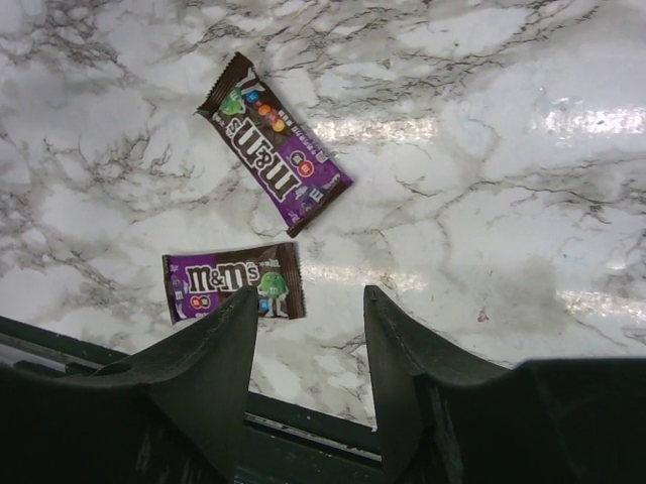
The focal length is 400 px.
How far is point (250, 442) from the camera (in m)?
0.37
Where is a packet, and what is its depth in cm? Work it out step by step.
Location: (297, 173)
Edge pixels: (215, 84), (321, 209)
Apparent span = sqrt((321 - 215)^2 + (209 - 84)^2) = 164 px
True span ≈ 12.1 cm
Depth = focal length * true span / apparent span = 400 * 12.1 / 164 = 29.5 cm
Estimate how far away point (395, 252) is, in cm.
28.6
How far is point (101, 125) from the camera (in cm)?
37.7
